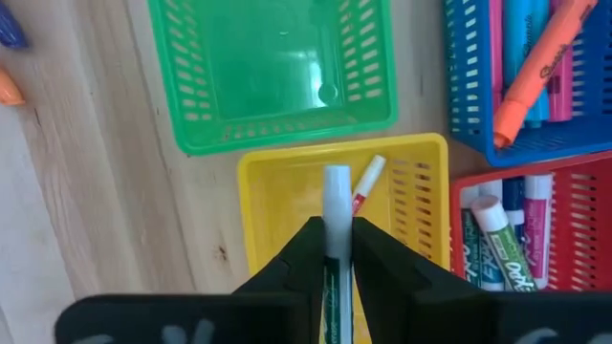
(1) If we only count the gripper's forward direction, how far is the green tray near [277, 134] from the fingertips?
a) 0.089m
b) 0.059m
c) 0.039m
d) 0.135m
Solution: b
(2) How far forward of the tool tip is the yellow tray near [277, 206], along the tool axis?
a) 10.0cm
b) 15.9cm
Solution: a
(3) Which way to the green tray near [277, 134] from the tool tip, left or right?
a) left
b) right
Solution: a
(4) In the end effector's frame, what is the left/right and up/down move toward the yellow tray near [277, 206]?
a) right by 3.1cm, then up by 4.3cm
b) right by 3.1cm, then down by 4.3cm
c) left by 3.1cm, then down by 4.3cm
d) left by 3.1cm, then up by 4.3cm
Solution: c
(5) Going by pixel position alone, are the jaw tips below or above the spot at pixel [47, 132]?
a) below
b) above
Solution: a
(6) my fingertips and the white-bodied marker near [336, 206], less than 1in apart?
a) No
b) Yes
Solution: b
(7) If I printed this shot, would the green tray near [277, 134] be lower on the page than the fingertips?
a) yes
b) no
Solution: b
